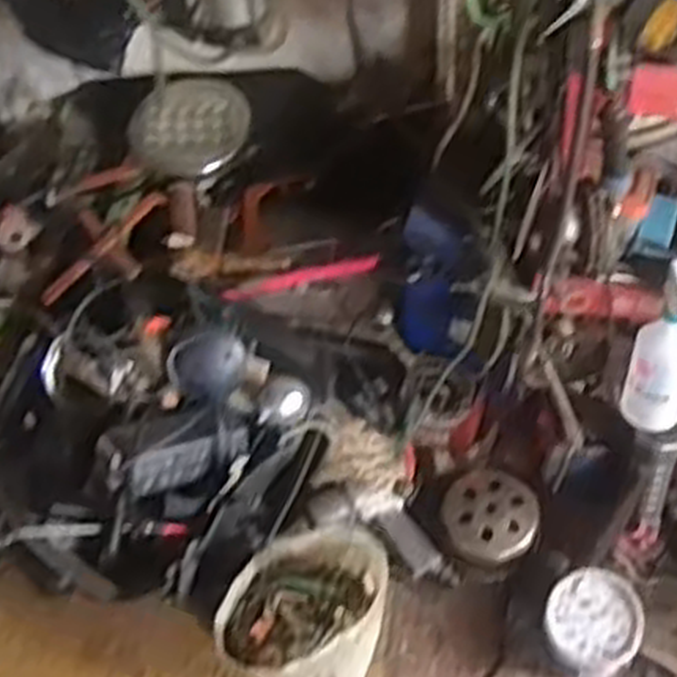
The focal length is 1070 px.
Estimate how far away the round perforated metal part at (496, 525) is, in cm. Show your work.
Opposite edges: (489, 466), (489, 570)
Actual size ~ 14.1 cm
Apparent size = 570 - 466 = 104 px
Distance from the camera = focal length * actual size / apparent size = 1070 * 14.1 / 104 = 145.1 cm
